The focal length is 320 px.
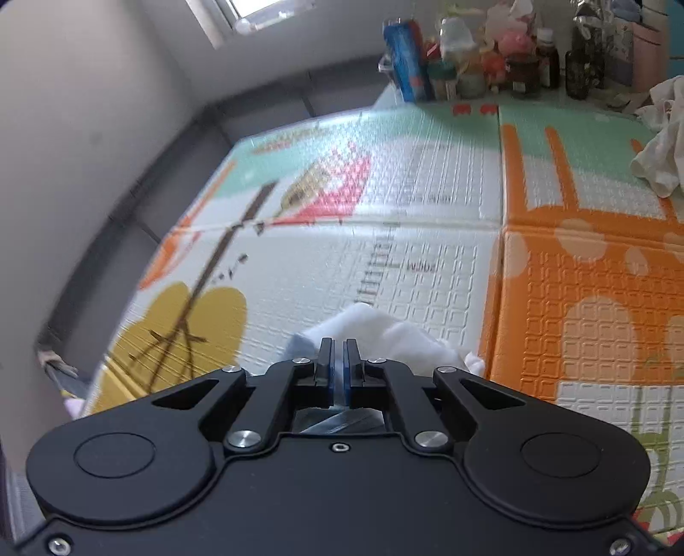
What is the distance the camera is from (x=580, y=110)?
350 mm

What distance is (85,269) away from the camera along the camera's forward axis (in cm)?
101.3

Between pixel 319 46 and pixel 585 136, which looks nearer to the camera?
pixel 585 136

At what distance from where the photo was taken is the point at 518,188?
0.31 metres

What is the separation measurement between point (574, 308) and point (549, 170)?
18.7cm

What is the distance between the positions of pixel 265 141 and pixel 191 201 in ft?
3.50

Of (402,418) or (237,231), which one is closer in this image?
(402,418)

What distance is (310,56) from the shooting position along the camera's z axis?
111.9 centimetres

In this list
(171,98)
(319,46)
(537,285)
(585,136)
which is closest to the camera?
(537,285)

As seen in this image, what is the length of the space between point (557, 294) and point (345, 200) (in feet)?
0.91

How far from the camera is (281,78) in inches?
49.07

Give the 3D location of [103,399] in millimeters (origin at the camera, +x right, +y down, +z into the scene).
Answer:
(-391, 206, 383)

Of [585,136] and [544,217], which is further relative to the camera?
[585,136]

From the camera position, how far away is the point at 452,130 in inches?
16.23

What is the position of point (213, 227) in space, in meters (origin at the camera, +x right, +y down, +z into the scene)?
(-0.215, -0.077, 0.501)

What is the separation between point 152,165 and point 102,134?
317 millimetres

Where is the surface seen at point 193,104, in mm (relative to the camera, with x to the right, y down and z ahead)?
(-811, -922, 1425)

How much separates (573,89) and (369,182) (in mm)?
409

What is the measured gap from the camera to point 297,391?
0.09 meters

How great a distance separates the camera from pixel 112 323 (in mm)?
1131

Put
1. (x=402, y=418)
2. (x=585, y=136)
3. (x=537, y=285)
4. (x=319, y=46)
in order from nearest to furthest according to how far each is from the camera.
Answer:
1. (x=402, y=418)
2. (x=537, y=285)
3. (x=585, y=136)
4. (x=319, y=46)

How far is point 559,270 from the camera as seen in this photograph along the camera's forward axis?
23.8cm

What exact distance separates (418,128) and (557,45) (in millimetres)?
319
